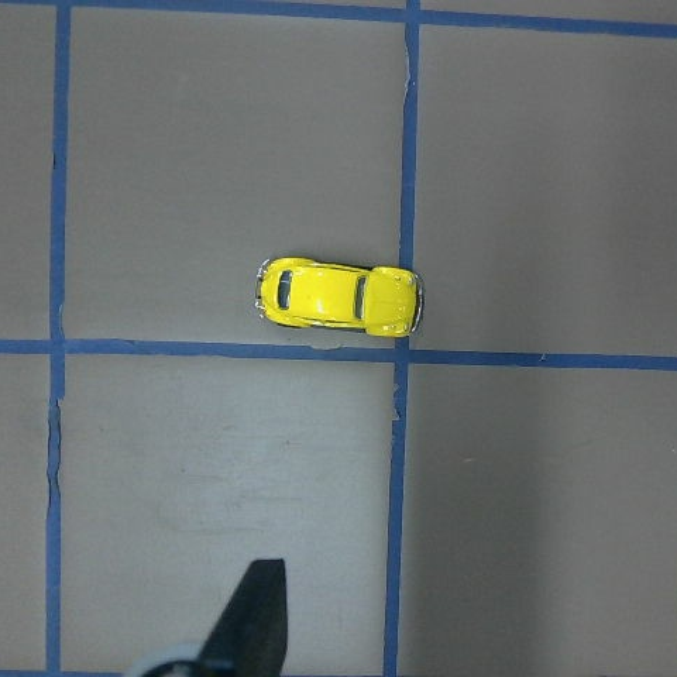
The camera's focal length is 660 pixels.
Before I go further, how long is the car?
11.3 centimeters
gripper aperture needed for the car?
4.2 centimeters
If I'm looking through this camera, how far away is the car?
43.6 centimeters
